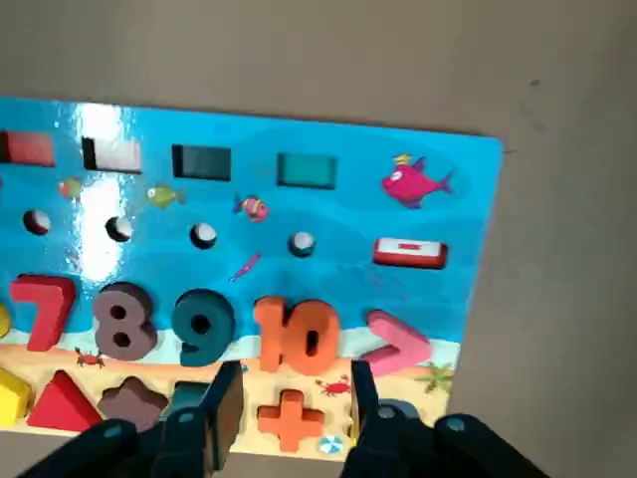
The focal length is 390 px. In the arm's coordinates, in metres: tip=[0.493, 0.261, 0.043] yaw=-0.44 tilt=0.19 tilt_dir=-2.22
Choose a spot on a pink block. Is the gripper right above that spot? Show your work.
Pink block: pixel (408, 349)
Going straight down, the gripper lands at: (306, 326)
Offset right in the picture ≈ 0.052 m
Offset up in the picture ≈ -0.011 m
Picture right, in the arm's axes = (cos(yaw), sin(yaw)) = (cos(-0.44), sin(-0.44)) = (0.905, -0.426)
Picture up, in the arm's axes = (-sin(yaw), cos(yaw)) = (0.426, 0.905)
Move = offset right × picture right + offset up × picture up = 0.052 × (0.905, -0.426) + (-0.011) × (0.426, 0.905) = (0.042, -0.032) m
Target = tip + move = (0.493, 0.261) + (0.042, -0.032) = (0.535, 0.229) m
Length of the move = √(0.042² + (-0.032)²) = 0.053 m
Lined up (within 0.02 m)? 0.053 ≥ 0.02, so no
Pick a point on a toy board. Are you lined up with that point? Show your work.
Toy board: pixel (180, 243)
Going straight down, the gripper lands at: (306, 326)
Offset right in the picture ≈ -0.062 m
Offset up in the picture ≈ 0.042 m
Picture right, in the arm's axes = (cos(yaw), sin(yaw)) = (cos(-0.44), sin(-0.44)) = (0.905, -0.426)
Picture up, in the arm's axes = (-sin(yaw), cos(yaw)) = (0.426, 0.905)
Move = offset right × picture right + offset up × picture up = -0.062 × (0.905, -0.426) + 0.042 × (0.426, 0.905) = (-0.038, 0.064) m
Target = tip + move = (0.493, 0.261) + (-0.038, 0.064) = (0.455, 0.325) m
Length of the move = √((-0.038)² + 0.064²) = 0.074 m
Lined up (within 0.02 m)? 0.074 ≥ 0.02, so no
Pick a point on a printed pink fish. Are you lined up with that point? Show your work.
Printed pink fish: pixel (255, 208)
Going straight down, the gripper lands at: (306, 326)
Offset right in the picture ≈ -0.023 m
Offset up in the picture ≈ 0.059 m
Picture right, in the arm's axes = (cos(yaw), sin(yaw)) = (cos(-0.44), sin(-0.44)) = (0.905, -0.426)
Picture up, in the arm's axes = (-sin(yaw), cos(yaw)) = (0.426, 0.905)
Move = offset right × picture right + offset up × picture up = -0.023 × (0.905, -0.426) + 0.059 × (0.426, 0.905) = (0.004, 0.063) m
Target = tip + move = (0.493, 0.261) + (0.004, 0.063) = (0.497, 0.324) m
Length of the move = √(0.004² + 0.063²) = 0.063 m
Lined up (within 0.02 m)? 0.063 ≥ 0.02, so no
